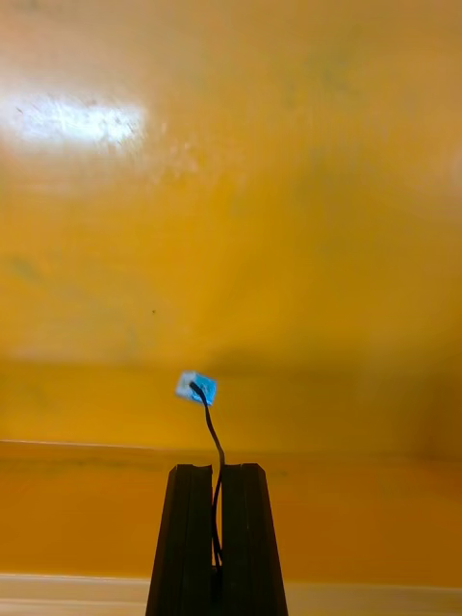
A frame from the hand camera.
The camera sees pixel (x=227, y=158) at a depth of 0.157 meters.
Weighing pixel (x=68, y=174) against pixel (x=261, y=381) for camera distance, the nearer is pixel (x=68, y=174).
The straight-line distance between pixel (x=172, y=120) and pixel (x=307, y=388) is 0.141 meters.
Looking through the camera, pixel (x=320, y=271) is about 0.173 meters away.
